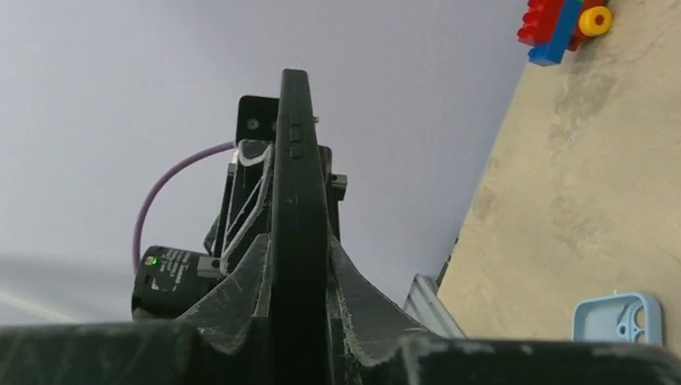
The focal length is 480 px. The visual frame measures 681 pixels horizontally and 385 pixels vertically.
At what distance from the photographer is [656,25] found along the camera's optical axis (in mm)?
424

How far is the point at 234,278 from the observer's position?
0.336 feet

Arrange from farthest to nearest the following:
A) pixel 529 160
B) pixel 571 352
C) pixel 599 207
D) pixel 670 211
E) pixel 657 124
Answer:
pixel 529 160
pixel 599 207
pixel 657 124
pixel 670 211
pixel 571 352

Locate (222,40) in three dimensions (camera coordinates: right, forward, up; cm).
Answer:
(-17.0, 66.2, 21.7)

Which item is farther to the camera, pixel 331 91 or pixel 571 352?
pixel 331 91

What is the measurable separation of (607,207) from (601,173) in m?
0.04

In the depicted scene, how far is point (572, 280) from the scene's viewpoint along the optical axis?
0.44 m

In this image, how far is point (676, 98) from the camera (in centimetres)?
38.2

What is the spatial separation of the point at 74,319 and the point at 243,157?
73.7 cm

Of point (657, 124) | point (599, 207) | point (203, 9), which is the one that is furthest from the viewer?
point (203, 9)

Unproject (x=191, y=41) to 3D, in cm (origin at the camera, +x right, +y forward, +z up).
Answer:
(-21.5, 66.3, 21.7)

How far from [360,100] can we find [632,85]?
344 mm

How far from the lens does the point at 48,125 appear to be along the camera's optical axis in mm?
707

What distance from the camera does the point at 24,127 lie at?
0.71 m

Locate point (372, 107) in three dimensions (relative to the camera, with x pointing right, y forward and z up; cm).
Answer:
(4.5, 69.1, 12.3)

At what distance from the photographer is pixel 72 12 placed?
2.134ft

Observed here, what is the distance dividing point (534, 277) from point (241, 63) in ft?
1.53

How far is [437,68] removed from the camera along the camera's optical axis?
26.78 inches

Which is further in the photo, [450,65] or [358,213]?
[358,213]

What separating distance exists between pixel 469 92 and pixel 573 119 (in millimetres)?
210

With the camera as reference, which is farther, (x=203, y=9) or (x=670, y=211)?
(x=203, y=9)

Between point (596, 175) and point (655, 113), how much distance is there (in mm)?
70

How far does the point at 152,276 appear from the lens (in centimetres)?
31.5
